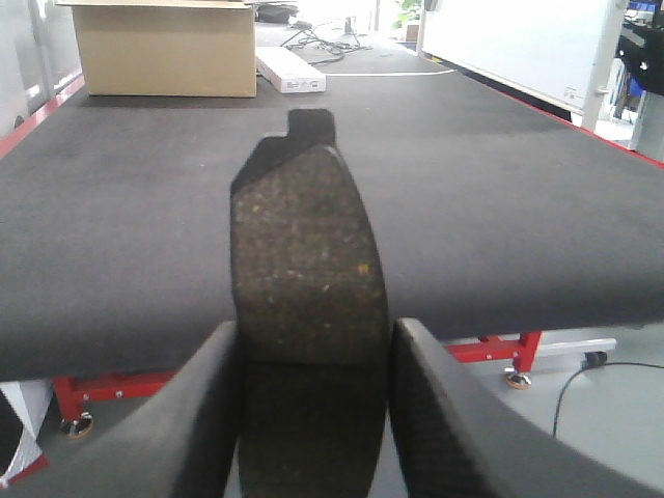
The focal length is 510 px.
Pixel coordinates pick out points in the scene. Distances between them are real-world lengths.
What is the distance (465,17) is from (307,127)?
1.947 meters

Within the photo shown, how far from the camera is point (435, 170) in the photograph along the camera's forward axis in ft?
3.153

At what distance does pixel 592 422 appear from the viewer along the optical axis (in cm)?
139.0

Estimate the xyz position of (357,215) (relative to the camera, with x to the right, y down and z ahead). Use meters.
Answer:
(0.008, -0.002, 0.112)

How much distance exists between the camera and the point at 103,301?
22.82 inches

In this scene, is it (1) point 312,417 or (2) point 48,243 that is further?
(2) point 48,243

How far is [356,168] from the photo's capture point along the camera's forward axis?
0.955 meters

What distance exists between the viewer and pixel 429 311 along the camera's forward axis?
24.52 inches

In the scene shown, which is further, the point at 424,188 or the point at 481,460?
the point at 424,188

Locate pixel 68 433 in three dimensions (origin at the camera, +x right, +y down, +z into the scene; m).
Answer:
(-0.650, 0.536, 1.338)

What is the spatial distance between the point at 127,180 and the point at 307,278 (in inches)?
33.26

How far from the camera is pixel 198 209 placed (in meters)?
0.786

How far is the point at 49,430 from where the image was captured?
4.450 feet

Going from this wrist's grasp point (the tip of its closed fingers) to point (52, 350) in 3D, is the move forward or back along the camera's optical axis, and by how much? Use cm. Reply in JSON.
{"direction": "forward", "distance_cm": 43.2}

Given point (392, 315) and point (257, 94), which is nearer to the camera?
point (392, 315)

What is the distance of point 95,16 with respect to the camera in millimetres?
1289

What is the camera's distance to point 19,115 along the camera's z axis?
47.78 inches

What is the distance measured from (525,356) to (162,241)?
1.196 metres

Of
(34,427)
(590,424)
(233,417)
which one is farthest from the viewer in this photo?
(590,424)

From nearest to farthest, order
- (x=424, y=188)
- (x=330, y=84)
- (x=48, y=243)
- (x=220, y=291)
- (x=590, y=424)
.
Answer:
1. (x=220, y=291)
2. (x=48, y=243)
3. (x=424, y=188)
4. (x=590, y=424)
5. (x=330, y=84)

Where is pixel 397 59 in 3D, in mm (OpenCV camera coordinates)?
(316, -677, 2080)

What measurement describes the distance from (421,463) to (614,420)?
1.593 m

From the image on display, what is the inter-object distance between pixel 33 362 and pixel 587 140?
113.0cm

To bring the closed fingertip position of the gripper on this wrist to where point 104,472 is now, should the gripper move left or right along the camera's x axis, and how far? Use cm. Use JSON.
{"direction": "left", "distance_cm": 2.6}

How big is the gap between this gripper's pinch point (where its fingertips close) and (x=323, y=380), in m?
0.011

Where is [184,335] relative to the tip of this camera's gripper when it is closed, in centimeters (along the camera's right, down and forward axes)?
(-15.1, 9.1, 45.0)

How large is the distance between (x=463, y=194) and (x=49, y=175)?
2.325 ft
